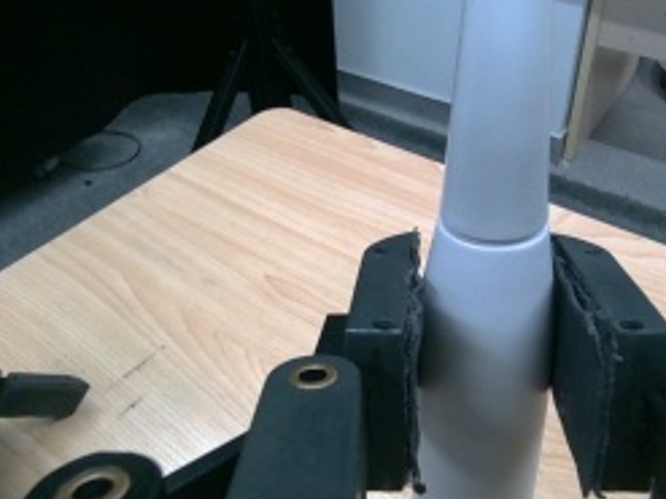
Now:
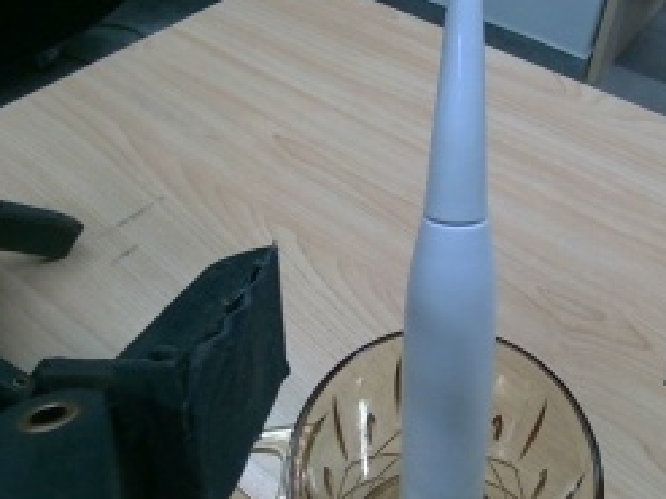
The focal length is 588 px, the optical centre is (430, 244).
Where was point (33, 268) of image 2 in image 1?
[45, 427]
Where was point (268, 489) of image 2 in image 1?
out of view
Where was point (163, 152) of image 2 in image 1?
[163, 299]
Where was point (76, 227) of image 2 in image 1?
[83, 388]
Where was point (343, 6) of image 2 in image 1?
[324, 139]
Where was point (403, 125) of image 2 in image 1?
hidden
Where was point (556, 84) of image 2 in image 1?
hidden
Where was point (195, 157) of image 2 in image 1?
[193, 303]
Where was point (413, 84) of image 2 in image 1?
[392, 215]
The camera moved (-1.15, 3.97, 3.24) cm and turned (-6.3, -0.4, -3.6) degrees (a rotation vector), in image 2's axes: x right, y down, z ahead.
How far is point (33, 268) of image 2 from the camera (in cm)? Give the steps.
Match in image 1: (45, 427)
Lens distortion: small
Without the rotation = (45, 427) rotated by (6.3, 0.4, 3.6) degrees = (52, 334)
Shift in y = 334 - 268 = 66 px
Pixels from centre = 334 - 244 = 90 px
Depth = (focal length * move down - pixels from centre * move ahead) / shift = (588 * 3.97 - 90 * 3.24) / 66 = (2334.36 - 291.6) / 66 = 2042.76 / 66 = 31.0 cm
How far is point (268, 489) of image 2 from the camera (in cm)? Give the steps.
Match in image 1: out of view, so can't triangulate
Estimated depth ~ 23.1 cm
